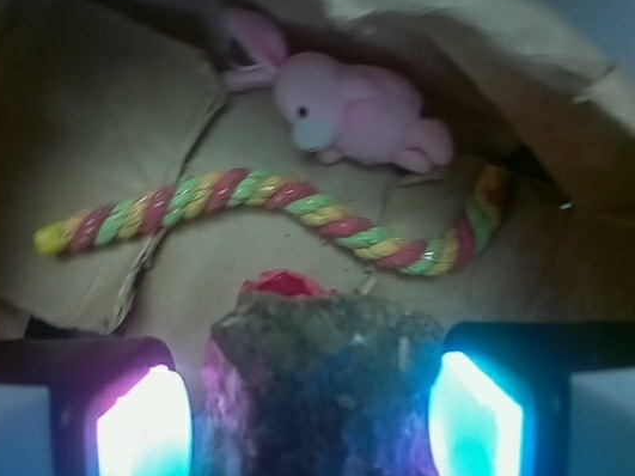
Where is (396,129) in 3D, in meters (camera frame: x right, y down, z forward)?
(0.035, -0.047, 0.174)

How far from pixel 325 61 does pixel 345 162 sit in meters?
0.053

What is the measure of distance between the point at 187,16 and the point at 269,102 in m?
0.057

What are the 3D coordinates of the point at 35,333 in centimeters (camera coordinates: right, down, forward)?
(-14.1, 4.8, 18.4)

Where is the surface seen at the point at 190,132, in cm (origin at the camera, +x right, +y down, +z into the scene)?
(-6.3, -5.3, 19.2)

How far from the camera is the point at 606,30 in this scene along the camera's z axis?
0.733 feet

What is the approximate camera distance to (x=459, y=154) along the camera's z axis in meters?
0.199

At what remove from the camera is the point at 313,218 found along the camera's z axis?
0.193 m

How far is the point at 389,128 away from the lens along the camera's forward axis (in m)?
0.174

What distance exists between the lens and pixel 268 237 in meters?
0.205

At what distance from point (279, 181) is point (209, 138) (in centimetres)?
4.2

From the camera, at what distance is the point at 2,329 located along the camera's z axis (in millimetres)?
177

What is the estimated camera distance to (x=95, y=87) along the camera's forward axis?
184 millimetres

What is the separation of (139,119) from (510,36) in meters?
0.168

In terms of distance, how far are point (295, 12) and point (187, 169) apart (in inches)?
3.52

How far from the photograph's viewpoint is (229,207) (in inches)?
7.92

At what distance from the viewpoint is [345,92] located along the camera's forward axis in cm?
16.6

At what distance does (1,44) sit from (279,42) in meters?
0.134
